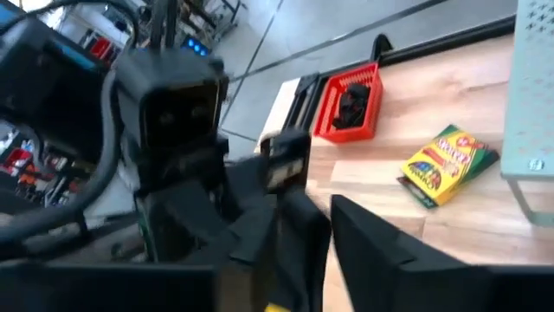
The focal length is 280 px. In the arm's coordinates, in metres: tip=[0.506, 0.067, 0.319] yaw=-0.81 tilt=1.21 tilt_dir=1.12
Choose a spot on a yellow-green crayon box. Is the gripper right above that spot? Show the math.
Yellow-green crayon box: at (453, 159)
Going straight down, the gripper lands at: (304, 205)
Offset right in the picture ≈ 0.032 m
Offset up in the picture ≈ 0.190 m
Picture right, in the arm's axes = (cos(yaw), sin(yaw)) = (cos(-0.81), sin(-0.81)) = (0.689, -0.724)
Picture up, in the arm's axes = (-sin(yaw), cos(yaw)) = (0.724, 0.689)
Move = offset right × picture right + offset up × picture up = 0.032 × (0.689, -0.724) + 0.190 × (0.724, 0.689) = (0.160, 0.108) m
Goal = tip + move = (0.506, 0.067) + (0.160, 0.108) = (0.666, 0.175) m
Distance to move = √(0.160² + 0.108²) = 0.193 m
Lined up (within 0.02 m)? 0.193 ≥ 0.02, so no
